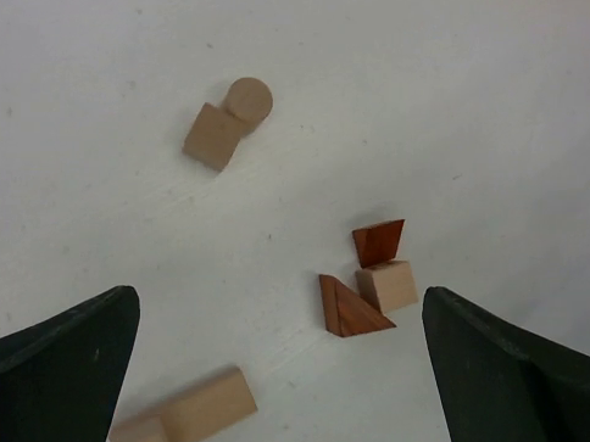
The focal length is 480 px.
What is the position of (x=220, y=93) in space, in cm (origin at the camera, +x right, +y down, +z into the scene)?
(-5.2, -8.8, 33.2)

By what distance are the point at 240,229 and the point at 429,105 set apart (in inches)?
7.27

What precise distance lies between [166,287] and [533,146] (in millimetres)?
330

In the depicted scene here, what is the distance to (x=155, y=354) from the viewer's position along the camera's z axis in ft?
1.008

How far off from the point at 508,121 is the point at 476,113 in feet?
0.112

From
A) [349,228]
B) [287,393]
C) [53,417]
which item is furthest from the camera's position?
[349,228]

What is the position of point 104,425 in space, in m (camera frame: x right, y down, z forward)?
(-0.050, 0.054, 0.123)

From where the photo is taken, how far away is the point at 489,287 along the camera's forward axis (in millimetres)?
390

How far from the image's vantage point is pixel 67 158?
30.2cm

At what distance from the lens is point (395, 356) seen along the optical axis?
13.98 inches

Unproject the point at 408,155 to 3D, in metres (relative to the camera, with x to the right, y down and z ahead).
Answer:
(0.090, -0.051, 0.374)

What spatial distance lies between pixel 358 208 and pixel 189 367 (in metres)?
0.164

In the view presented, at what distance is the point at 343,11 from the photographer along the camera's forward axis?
0.362 metres

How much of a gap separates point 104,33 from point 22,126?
0.259 feet

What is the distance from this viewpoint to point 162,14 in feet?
1.065

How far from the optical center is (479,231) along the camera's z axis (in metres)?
0.391

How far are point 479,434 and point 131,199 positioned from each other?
26.3 centimetres

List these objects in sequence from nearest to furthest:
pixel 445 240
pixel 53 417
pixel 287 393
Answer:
pixel 53 417
pixel 287 393
pixel 445 240

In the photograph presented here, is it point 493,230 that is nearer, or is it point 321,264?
point 321,264

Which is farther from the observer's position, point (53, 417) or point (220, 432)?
point (220, 432)

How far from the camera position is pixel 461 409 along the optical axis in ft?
0.374

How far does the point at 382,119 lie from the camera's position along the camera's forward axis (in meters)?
0.366

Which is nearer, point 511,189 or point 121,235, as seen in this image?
point 121,235
